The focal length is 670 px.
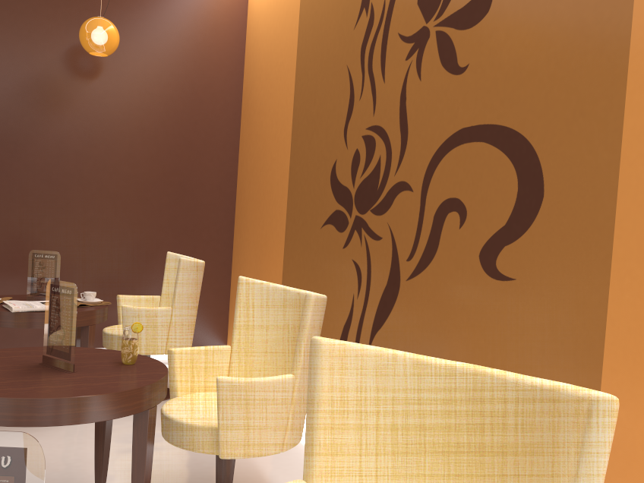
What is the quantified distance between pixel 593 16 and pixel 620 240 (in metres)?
0.72

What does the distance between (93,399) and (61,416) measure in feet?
0.36

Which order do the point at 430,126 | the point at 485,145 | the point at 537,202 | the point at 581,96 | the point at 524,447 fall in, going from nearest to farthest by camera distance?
the point at 524,447 → the point at 581,96 → the point at 537,202 → the point at 485,145 → the point at 430,126

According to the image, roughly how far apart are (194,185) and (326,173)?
229 cm

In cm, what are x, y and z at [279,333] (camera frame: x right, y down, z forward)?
(-21, 44, 322)

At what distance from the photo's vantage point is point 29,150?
557 centimetres

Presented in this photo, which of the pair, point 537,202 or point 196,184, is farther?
point 196,184

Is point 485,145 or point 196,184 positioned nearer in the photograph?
point 485,145

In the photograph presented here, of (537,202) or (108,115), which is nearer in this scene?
(537,202)

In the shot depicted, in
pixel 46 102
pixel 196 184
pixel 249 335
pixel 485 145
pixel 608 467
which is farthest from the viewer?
pixel 196 184

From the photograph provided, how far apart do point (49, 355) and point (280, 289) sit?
109cm

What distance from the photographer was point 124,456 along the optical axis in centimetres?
357

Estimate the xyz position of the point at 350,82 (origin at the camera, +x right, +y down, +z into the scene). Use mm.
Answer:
(165, -919, 3910)

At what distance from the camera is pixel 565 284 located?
7.12 feet

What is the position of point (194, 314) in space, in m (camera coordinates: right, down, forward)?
(-0.91, 0.52, 4.76)

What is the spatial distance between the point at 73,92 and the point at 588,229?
4.80 m

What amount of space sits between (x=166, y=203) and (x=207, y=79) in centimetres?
119

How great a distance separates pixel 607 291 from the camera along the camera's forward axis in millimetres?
2006

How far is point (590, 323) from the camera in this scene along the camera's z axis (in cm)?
206

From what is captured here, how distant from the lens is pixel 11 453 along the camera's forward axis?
0.82m

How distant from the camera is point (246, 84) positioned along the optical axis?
6.15m

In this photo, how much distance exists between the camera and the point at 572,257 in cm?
215

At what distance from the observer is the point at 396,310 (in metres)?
3.23
